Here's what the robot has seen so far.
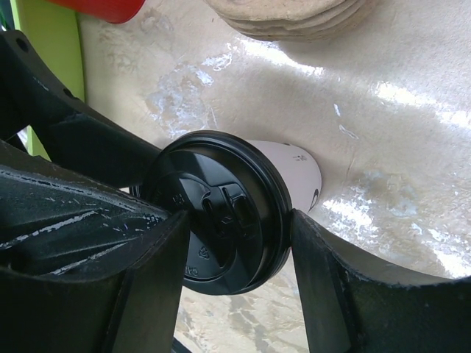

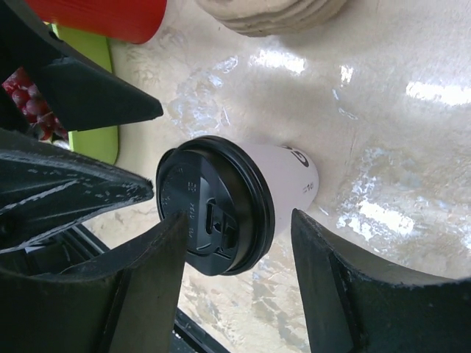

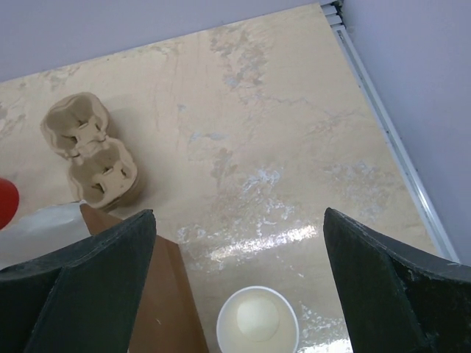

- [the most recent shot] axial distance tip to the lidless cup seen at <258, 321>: 1 inch.
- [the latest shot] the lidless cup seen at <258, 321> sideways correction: Right by 1 inch.
